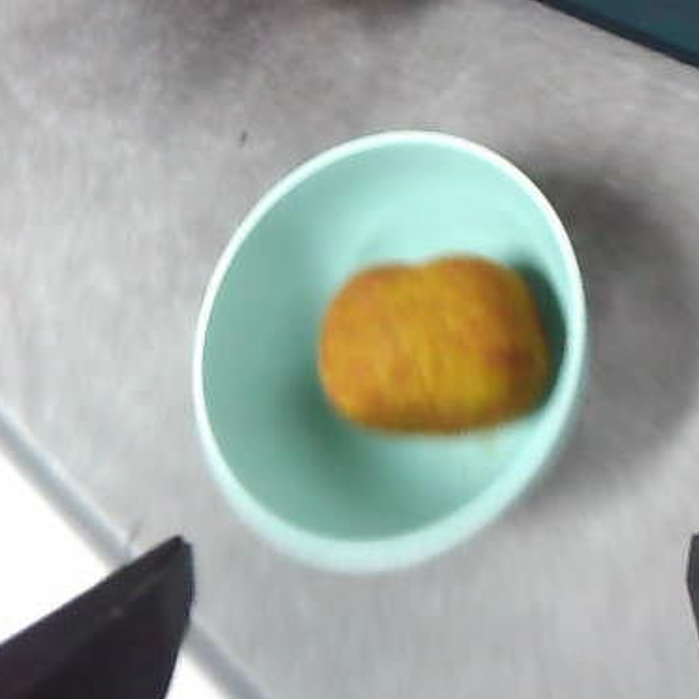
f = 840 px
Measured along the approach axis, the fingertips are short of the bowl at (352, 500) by 122mm.
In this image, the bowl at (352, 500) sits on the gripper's left.
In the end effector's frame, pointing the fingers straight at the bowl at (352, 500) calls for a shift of 27mm to the left and 62mm down.
